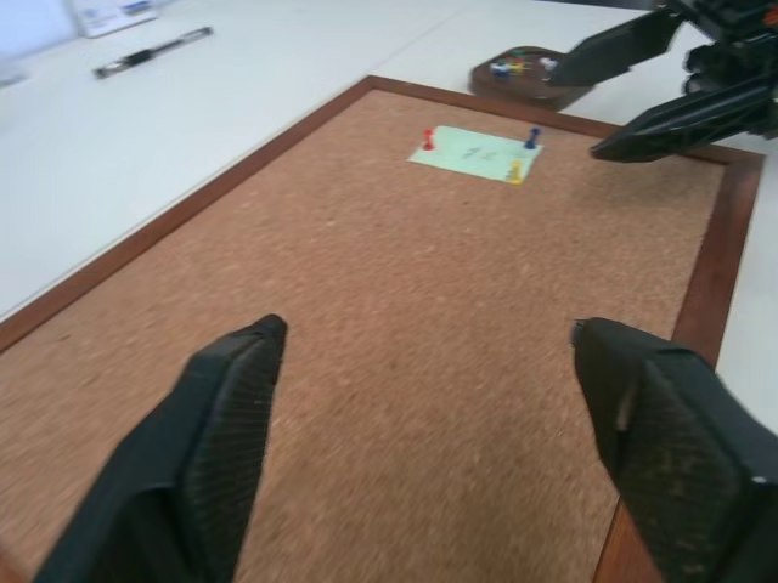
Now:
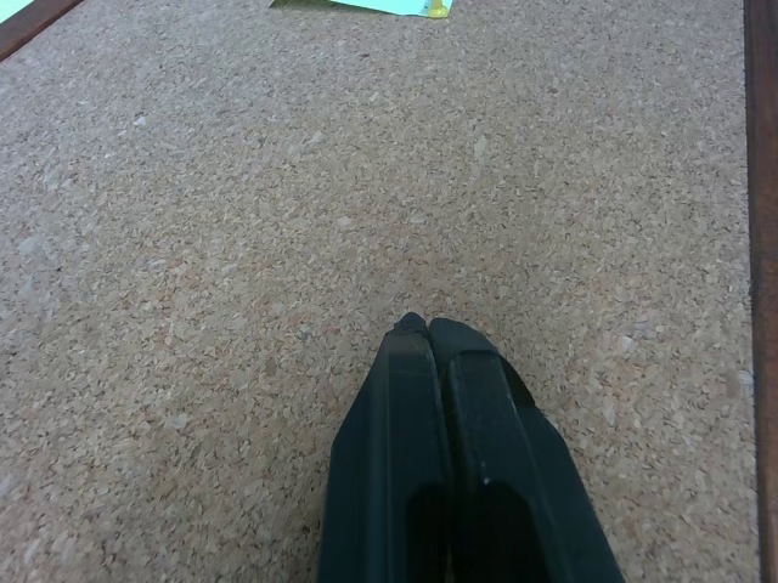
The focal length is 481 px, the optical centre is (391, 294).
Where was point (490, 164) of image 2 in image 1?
[529, 280]
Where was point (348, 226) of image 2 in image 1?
[442, 301]
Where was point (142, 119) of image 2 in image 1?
[331, 223]
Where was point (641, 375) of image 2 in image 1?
hidden
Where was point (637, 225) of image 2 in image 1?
hidden
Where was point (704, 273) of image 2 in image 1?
hidden
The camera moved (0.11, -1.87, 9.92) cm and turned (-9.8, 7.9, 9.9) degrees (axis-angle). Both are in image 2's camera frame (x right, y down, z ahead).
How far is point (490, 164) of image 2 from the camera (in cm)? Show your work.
In image 1: (529, 280)
Lens distortion: small
Corrected for the turn = (529, 280) rotated by (9.8, -7.9, -9.9) degrees = (451, 180)
Parallax in x = 451 - 490 = -39 px
Pixels from centre = 451 - 391 = 60 px
Depth = (focal length * move right - pixels from centre * move ahead) / parallax = (481 * 0.11 - 60 * 9.92) / (-39) = (52.91 - 595.2) / (-39) = -542.29 / (-39) = 13.9 cm
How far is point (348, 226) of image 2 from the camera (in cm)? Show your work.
In image 1: (442, 301)
Lens distortion: small
Corrected for the turn = (442, 301) rotated by (9.8, -7.9, -9.9) degrees = (369, 215)
Parallax in x = 369 - 348 = 21 px
Pixels from centre = 369 - 391 = -22 px
Depth = (focal length * move right - pixels from centre * move ahead) / parallax = (481 * 0.11 - (-22) * 9.92) / 21 = (52.91 - (-218.24)) / 21 = 271.15 / 21 = 12.9 cm
